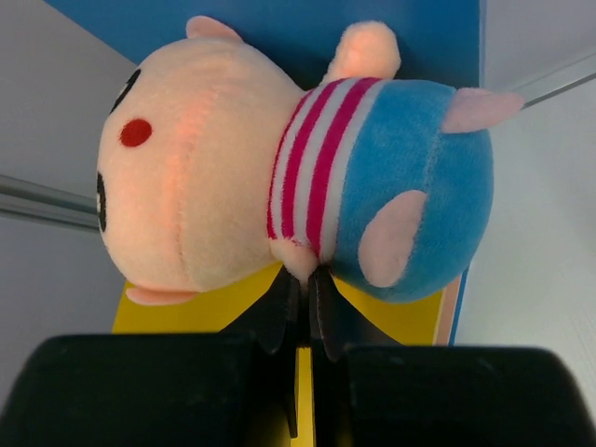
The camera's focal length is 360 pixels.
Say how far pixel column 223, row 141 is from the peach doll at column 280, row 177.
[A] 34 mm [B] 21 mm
B
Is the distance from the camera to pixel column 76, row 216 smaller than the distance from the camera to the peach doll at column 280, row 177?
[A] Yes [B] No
B
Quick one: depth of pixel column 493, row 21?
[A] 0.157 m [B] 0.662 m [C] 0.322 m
C
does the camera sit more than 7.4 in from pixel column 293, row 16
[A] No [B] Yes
A
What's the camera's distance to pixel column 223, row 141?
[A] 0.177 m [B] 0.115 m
B
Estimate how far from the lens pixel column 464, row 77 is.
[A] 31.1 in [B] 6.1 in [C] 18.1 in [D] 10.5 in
B
